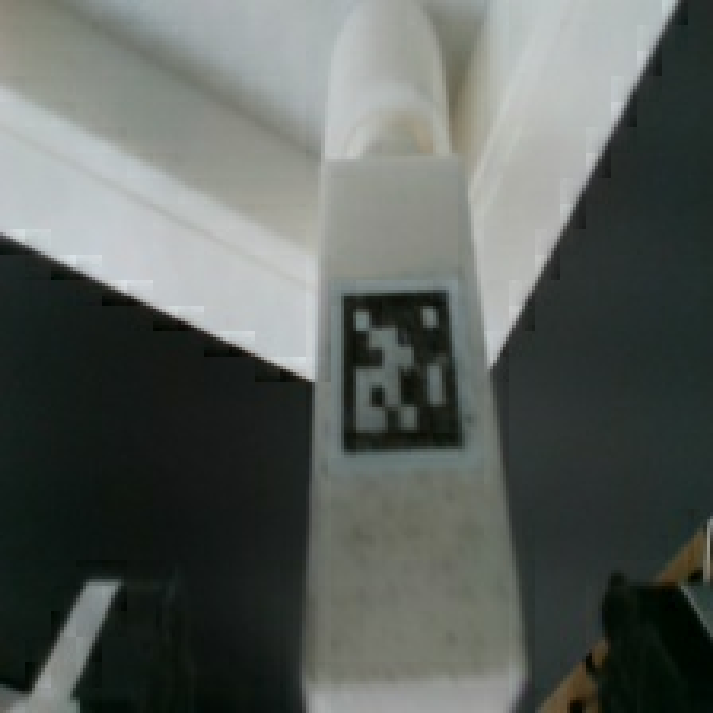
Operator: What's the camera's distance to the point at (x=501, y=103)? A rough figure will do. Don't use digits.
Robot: one hundred nineteen millimetres
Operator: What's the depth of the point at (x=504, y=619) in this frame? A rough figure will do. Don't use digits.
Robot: seventy-two millimetres
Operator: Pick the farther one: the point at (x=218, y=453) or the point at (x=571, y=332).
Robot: the point at (x=218, y=453)
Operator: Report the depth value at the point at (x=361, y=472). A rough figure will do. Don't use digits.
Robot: eighty-one millimetres
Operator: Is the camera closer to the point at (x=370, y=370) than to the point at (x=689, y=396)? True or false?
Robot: true
